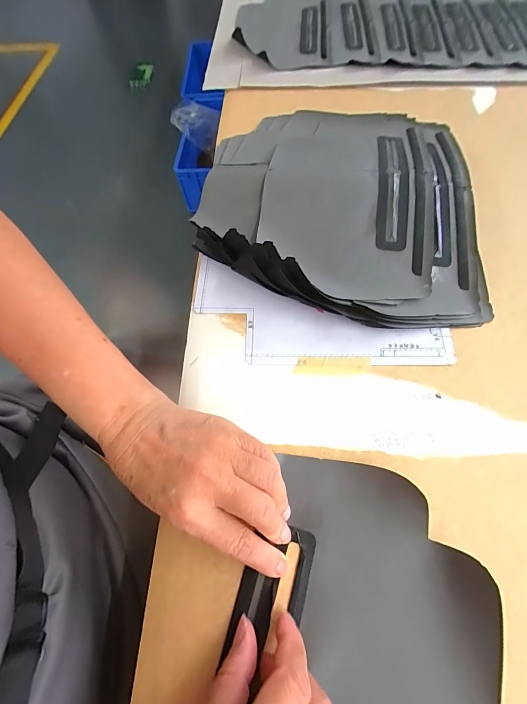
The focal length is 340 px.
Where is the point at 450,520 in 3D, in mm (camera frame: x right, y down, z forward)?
(139, 125, 251)

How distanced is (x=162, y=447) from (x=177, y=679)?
145mm

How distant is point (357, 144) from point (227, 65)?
0.30 metres

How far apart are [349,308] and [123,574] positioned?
307 millimetres

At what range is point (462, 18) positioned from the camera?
1.895 ft

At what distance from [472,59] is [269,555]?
737 mm

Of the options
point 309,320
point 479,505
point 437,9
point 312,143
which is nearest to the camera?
point 479,505

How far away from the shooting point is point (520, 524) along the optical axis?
0.25 metres

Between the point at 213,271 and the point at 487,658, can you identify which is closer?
the point at 487,658

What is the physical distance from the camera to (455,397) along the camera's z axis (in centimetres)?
29.4

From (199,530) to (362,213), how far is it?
1.041 feet

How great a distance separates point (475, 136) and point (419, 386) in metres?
0.36

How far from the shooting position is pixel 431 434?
27.8cm

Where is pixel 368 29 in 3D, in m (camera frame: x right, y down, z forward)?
(0.181, -0.555, 0.584)

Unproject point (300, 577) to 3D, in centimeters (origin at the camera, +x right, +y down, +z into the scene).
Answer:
(2.6, 15.8, 23.8)

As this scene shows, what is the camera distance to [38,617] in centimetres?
21.6

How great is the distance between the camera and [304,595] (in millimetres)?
233

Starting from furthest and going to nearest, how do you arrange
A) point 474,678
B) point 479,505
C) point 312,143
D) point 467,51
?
point 467,51, point 312,143, point 479,505, point 474,678

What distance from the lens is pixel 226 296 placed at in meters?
0.35

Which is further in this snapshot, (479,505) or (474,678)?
(479,505)

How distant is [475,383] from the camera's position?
298 mm

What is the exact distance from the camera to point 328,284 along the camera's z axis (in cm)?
32.1

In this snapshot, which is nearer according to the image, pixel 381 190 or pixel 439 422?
pixel 439 422
